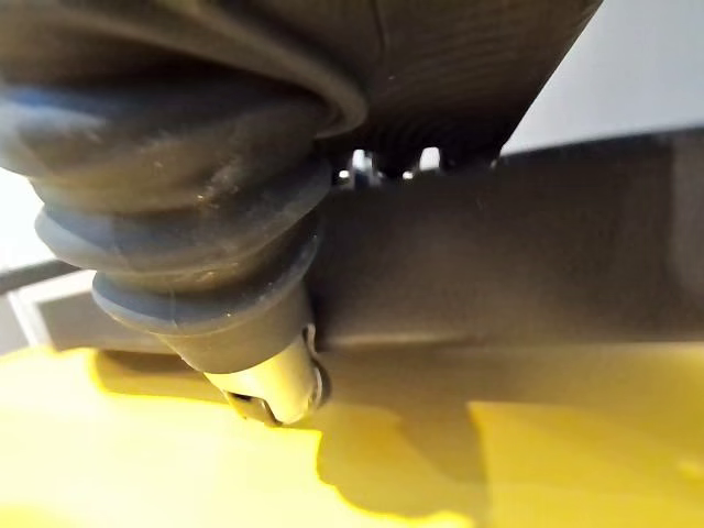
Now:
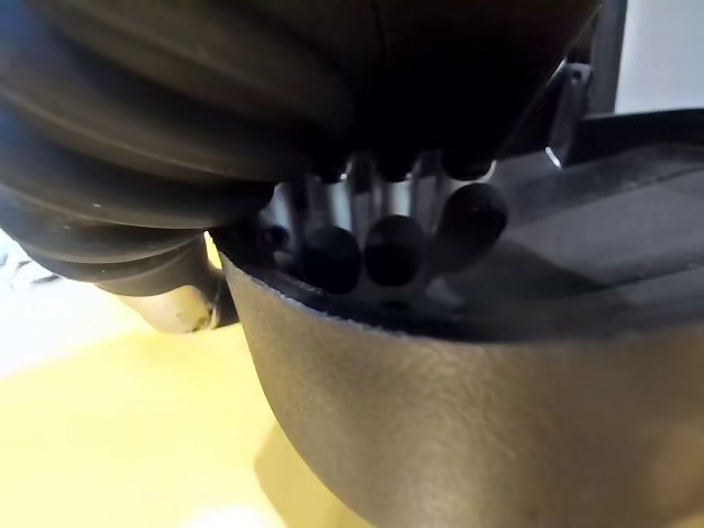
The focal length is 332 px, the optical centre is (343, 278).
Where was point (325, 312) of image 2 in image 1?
moved
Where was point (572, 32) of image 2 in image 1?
on the gripper
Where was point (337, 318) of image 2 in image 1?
moved
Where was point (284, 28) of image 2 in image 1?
on the gripper
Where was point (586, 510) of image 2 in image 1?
out of view
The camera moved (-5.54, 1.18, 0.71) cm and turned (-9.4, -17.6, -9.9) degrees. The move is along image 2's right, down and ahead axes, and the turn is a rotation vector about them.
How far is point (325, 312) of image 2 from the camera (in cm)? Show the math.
In image 1: it moved, so can't triangulate
Depth ≈ 5.5 cm
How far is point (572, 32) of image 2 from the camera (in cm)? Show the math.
In image 1: it moves with the camera, so can't triangulate
Depth ≈ 6.5 cm
